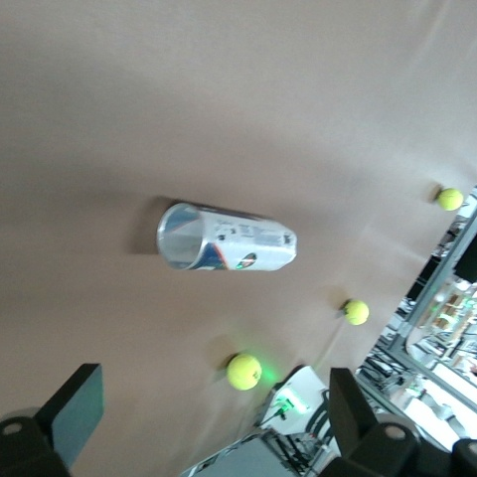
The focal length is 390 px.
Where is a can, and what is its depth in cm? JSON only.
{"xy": [201, 238], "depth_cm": 42.5}
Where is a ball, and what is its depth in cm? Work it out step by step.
Position in the image: (244, 368)
Edge pixels: (243, 354), (243, 390)
Span in pixels = 390 - 354 = 36 px
Physical span ~ 6.7 cm
Distance = focal length * physical span / span in pixels = 390 * 6.7 / 36 = 72.6 cm
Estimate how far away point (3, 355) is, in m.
0.397
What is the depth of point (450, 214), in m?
1.420
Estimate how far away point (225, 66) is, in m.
0.406
